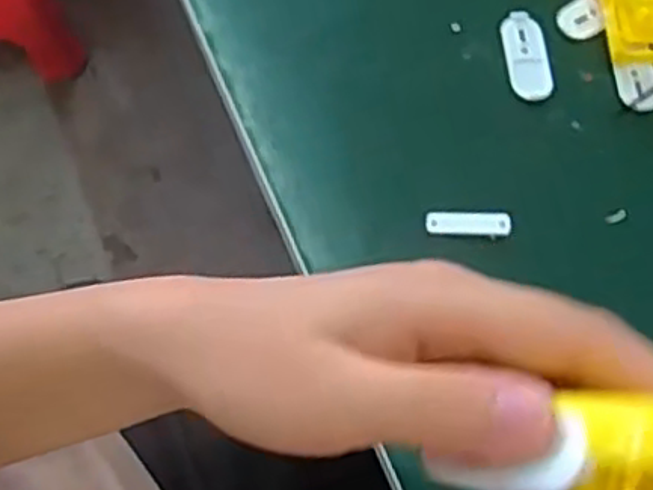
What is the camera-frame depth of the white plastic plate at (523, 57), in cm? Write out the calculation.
Edges: (517, 11), (536, 103)
True size across the line of sight ≈ 4.8 cm
Size in pixels = sqrt((536 - 517)^2 + (103 - 11)^2) = 94 px
Focal length ≈ 910 px
Depth = focal length * true size / size in pixels = 910 * 4.8 / 94 = 46.5 cm
